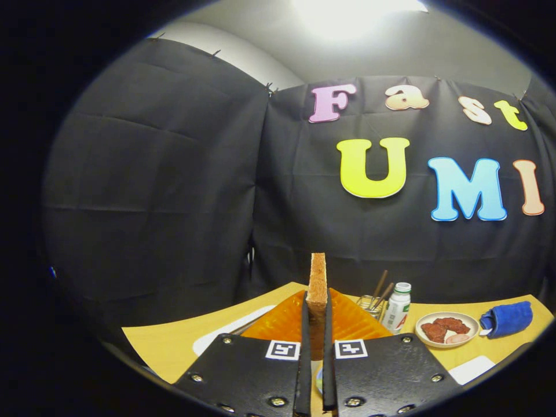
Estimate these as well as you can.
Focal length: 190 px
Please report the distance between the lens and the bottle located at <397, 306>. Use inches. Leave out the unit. 11.2
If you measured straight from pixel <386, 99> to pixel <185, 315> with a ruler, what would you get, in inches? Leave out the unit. 60.0
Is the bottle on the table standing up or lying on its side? The bottle is standing upright.
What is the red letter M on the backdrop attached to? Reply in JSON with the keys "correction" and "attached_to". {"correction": "The letter M is blue, not red.", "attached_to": "black curtain"}
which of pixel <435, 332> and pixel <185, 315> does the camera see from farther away pixel <185, 315>
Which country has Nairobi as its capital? Nairobi is the capital of Kenya.
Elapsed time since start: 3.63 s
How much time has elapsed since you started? 3.63 seconds have elapsed since the start.
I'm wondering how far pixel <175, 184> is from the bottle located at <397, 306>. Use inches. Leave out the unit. 33.4
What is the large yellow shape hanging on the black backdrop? It is a big letter U.
